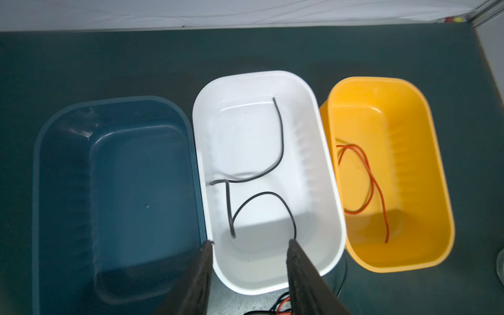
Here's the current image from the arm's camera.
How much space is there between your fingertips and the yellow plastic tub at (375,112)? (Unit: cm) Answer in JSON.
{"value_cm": 34.2}
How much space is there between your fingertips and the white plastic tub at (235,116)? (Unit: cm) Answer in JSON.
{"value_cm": 21.8}
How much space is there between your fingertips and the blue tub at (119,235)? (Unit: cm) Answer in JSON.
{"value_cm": 23.4}
